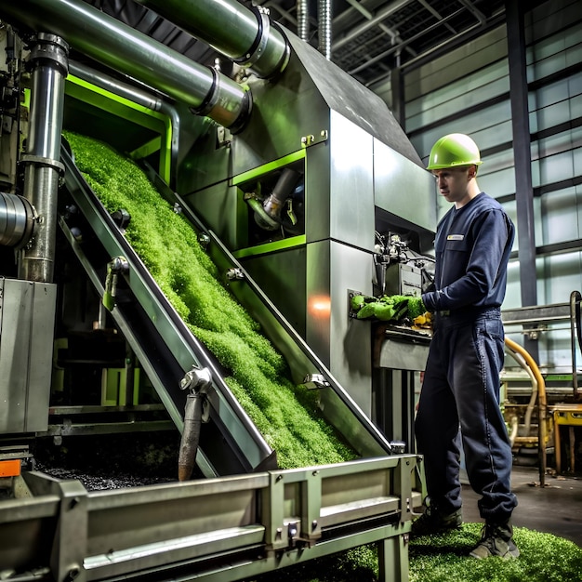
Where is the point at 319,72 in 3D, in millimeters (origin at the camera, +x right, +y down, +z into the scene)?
(152, -1165, 2713)

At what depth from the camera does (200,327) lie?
2088 mm

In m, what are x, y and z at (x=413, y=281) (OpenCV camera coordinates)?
(0.68, -0.05, 2.81)

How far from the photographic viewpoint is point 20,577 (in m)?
0.88

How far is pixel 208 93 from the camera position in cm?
264

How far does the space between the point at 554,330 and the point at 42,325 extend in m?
5.52

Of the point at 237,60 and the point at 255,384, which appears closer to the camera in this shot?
the point at 255,384

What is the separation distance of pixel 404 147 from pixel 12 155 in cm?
222

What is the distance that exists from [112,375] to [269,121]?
5.36ft

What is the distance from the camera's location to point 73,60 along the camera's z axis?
9.64ft

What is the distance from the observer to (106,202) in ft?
7.61

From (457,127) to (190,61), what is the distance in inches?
202

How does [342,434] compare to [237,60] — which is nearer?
[342,434]

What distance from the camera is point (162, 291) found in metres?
1.89

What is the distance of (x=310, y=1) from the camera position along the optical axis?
619cm

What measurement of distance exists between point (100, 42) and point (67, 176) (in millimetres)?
610

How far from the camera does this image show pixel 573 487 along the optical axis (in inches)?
149

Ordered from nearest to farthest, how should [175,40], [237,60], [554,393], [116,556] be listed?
[116,556]
[237,60]
[175,40]
[554,393]

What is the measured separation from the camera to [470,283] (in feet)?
6.19

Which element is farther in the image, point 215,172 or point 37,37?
point 215,172

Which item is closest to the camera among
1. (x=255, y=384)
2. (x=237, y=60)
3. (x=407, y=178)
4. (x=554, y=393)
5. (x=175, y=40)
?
(x=255, y=384)

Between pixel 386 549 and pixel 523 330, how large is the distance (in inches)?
195

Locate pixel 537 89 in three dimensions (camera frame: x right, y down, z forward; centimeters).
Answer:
(296, -241, 608)
